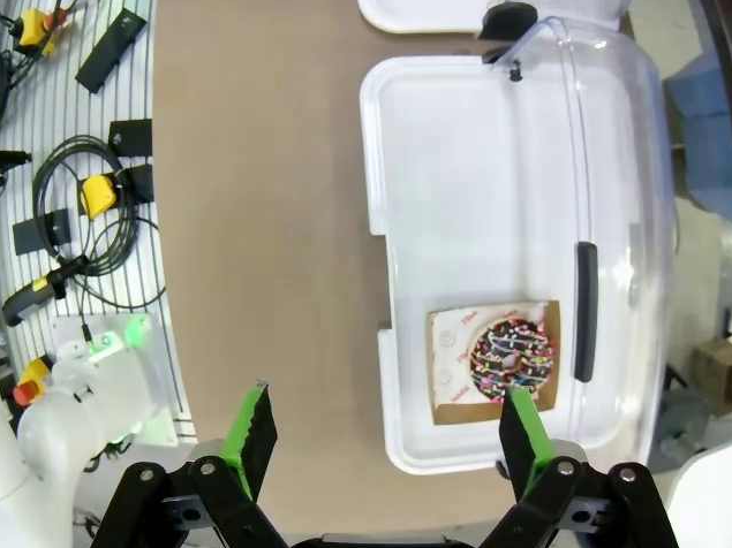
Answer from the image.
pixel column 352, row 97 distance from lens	41.0 cm
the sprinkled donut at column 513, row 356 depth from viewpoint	40.7 cm
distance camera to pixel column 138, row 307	59.6 cm
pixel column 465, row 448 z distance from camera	44.3 cm
